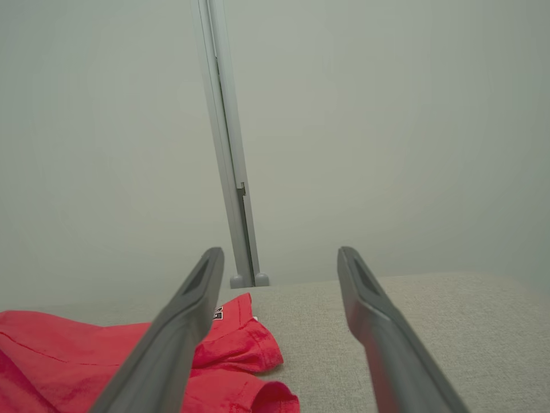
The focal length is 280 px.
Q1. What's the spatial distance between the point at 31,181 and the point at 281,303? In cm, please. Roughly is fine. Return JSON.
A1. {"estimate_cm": 77}

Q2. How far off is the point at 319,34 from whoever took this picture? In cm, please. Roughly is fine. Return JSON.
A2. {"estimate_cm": 65}

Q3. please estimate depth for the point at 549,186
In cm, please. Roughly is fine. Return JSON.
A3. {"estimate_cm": 67}

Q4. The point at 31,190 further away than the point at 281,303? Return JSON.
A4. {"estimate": true}

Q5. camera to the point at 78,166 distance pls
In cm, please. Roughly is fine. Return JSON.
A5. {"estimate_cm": 73}

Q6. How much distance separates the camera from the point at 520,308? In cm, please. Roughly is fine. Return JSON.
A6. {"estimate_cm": 34}

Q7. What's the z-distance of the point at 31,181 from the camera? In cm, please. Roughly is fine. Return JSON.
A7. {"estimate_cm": 75}

